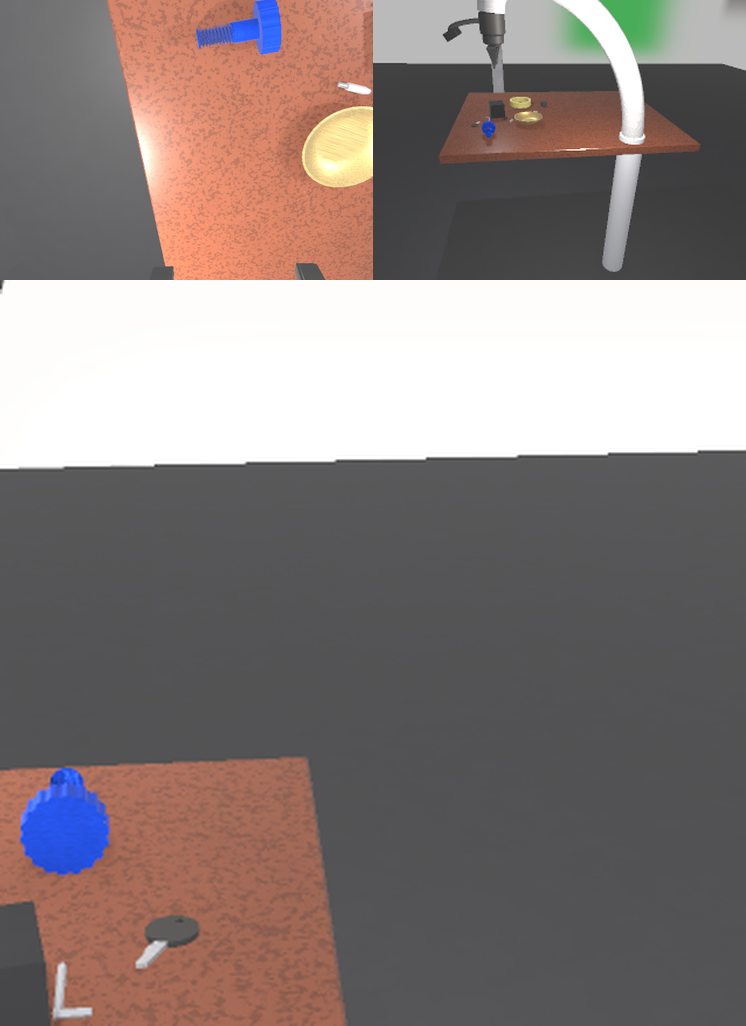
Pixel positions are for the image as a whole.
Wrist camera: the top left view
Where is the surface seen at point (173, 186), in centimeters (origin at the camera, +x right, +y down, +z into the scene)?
(-1.8, 6.2, 42.2)

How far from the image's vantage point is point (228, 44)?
32.6 cm

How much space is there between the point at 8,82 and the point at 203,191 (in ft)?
2.846

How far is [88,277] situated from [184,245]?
121.7 cm

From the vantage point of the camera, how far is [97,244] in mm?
1390

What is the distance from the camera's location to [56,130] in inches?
43.64

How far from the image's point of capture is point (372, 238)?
0.466 m

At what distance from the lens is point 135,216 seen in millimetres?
1304

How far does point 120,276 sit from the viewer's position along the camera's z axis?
1.497m

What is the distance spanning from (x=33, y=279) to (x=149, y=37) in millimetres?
1556

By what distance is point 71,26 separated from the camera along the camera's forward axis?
3.068 feet

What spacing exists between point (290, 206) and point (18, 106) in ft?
3.142

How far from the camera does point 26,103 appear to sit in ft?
3.482

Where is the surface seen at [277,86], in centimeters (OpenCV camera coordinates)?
(10.2, -5.9, 34.8)

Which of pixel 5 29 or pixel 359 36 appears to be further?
pixel 5 29

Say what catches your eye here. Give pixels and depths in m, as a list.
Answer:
- bolt [249, 29]: 0.286 m
- plug [354, 88]: 0.337 m
- bowl [350, 146]: 0.380 m
